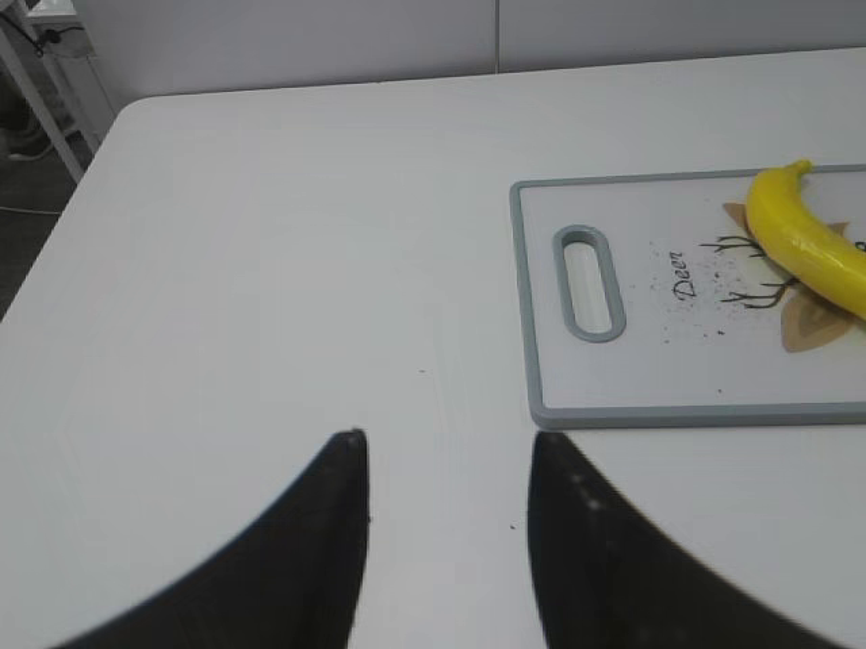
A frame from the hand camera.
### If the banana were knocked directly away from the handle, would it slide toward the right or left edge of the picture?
right

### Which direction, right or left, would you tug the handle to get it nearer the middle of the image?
left

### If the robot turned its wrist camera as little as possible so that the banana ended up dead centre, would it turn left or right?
right

